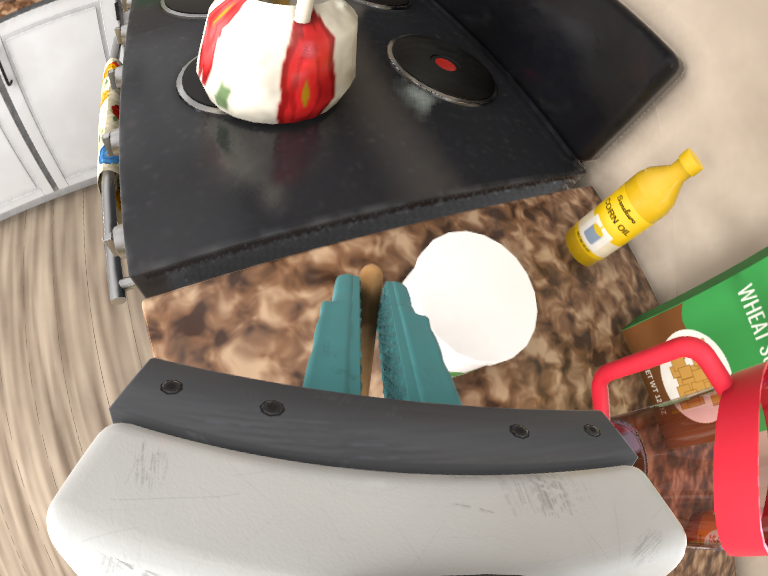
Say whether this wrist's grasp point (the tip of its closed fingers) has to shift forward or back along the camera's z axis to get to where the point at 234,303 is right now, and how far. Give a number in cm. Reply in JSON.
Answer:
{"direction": "forward", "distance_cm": 11.1}

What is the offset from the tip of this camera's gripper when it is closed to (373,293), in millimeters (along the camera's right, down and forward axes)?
(3, -4, -2)

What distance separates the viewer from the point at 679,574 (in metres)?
0.299

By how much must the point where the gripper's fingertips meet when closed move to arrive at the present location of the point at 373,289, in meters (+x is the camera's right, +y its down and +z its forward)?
(0.003, -0.005, -0.001)

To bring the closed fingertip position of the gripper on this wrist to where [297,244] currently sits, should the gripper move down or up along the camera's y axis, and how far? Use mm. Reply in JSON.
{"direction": "up", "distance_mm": 49}

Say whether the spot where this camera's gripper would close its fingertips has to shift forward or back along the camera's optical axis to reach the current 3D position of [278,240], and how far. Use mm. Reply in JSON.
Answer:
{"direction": "forward", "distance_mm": 147}

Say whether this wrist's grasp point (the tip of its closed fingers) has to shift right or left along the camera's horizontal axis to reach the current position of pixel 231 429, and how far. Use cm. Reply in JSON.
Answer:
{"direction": "left", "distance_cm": 1.8}

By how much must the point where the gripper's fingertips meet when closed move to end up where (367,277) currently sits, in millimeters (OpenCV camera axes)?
(-1, -11, 0)

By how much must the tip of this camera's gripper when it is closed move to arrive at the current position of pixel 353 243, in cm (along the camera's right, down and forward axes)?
(-2.1, -4.9, 16.8)

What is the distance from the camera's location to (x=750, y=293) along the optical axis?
25.0 cm

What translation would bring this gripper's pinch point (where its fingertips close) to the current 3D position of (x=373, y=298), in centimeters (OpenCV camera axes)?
(0.3, -0.1, -0.2)

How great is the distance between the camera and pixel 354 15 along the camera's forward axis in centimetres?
32.1

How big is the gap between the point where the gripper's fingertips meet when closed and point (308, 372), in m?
0.091

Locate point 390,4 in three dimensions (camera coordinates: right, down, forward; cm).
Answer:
(1.2, -54.0, 56.6)

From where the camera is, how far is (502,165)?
45.2 centimetres

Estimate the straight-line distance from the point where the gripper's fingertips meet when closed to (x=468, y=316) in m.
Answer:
0.107

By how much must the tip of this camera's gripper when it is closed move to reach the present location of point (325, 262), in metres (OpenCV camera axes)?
(-0.046, -0.029, 0.151)

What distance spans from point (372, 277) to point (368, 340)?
32 mm
